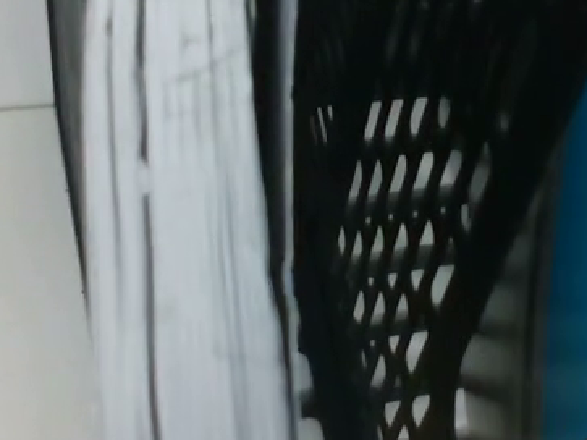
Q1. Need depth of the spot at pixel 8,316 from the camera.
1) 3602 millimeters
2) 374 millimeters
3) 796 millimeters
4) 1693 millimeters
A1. 2

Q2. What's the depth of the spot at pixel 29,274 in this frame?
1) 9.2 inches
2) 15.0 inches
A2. 2

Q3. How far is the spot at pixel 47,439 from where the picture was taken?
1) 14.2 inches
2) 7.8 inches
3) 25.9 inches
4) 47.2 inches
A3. 1

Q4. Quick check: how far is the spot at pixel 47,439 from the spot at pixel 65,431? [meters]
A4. 0.007 meters.

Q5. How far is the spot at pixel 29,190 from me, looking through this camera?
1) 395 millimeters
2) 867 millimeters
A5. 1

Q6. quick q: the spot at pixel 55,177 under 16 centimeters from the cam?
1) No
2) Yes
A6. 1

